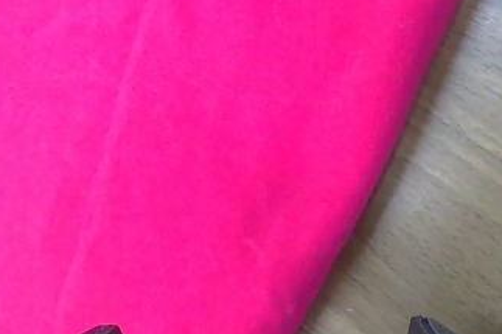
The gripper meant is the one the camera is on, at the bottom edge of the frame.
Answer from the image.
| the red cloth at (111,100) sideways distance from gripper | left 53 mm |
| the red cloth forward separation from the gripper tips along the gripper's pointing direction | 92 mm |
